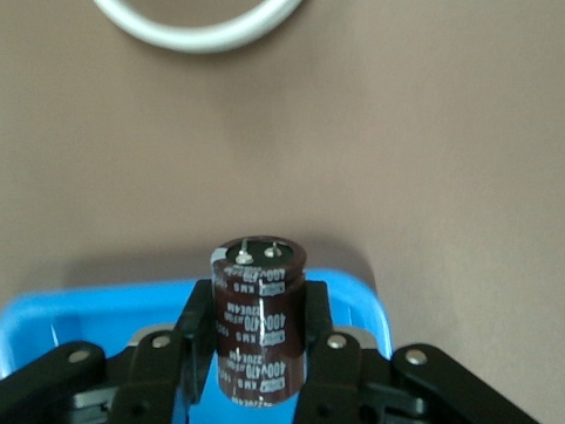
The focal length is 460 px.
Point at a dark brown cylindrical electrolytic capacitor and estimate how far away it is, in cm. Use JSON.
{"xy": [257, 269], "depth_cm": 13.5}
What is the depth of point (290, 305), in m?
0.139
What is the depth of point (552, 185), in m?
0.265
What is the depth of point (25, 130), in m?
0.321
